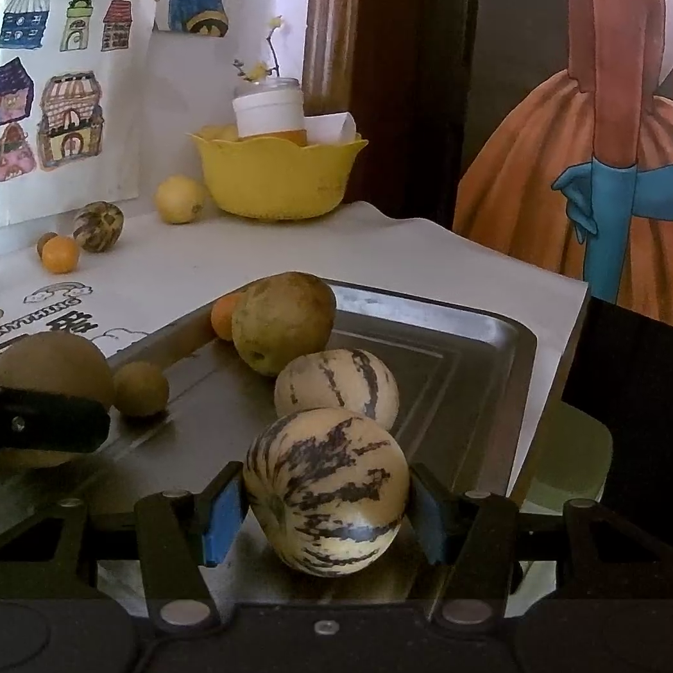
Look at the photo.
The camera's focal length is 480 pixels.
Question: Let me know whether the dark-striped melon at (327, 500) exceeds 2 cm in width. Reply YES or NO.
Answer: YES

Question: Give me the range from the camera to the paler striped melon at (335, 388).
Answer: 18.0 cm

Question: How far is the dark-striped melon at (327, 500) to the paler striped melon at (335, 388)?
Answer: 6.9 cm

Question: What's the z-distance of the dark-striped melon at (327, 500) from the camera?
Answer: 11.5 cm

